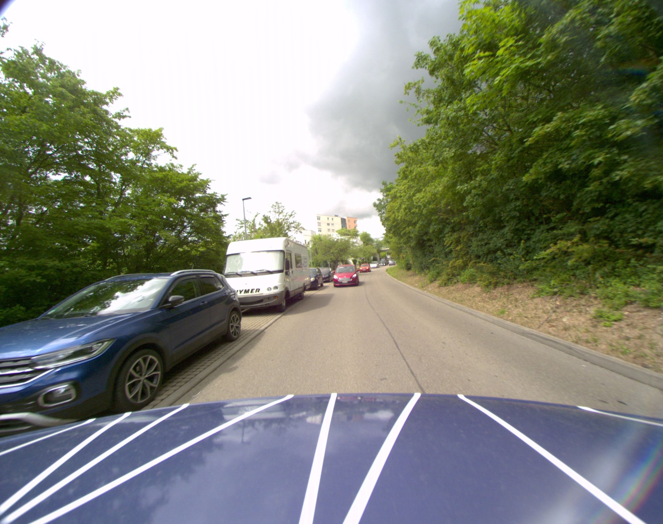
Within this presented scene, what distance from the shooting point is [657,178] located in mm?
3401

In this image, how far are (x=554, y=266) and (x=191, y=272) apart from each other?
46.6 ft

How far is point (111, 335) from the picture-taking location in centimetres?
274

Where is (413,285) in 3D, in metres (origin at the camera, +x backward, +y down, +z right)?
(-15.00, 1.45, 5.04)

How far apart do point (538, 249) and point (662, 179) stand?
3.07 metres

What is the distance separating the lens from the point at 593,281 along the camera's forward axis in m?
4.76

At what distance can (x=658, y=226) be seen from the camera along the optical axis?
375cm

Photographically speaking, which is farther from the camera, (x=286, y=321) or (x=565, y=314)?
(x=286, y=321)

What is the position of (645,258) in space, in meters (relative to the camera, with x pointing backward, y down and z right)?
(-4.37, -0.07, 5.66)

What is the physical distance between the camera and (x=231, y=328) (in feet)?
17.2

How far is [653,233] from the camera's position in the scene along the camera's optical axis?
12.8ft

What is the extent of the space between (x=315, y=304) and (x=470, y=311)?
6293mm

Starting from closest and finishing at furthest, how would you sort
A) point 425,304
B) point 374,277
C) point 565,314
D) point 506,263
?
1. point 565,314
2. point 506,263
3. point 425,304
4. point 374,277

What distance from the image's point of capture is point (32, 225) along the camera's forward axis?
940 cm

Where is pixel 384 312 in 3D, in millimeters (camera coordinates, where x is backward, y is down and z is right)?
(-8540, 1757, 1849)

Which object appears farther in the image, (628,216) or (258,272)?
(258,272)

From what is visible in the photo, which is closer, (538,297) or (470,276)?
(538,297)

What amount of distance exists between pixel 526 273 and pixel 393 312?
389cm

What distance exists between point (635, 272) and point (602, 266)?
20.9 inches

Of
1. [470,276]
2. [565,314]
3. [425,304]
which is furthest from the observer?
[425,304]

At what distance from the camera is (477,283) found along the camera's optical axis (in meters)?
8.88

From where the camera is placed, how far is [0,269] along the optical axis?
604 cm

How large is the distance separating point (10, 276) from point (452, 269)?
1428cm
